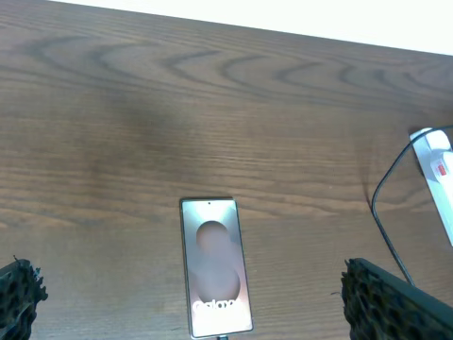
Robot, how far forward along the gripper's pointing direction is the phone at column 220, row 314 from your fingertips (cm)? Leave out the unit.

17.7

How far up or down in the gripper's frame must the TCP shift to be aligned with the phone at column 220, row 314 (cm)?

23.8 down

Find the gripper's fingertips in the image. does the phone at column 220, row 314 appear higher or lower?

lower

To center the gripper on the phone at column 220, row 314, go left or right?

right

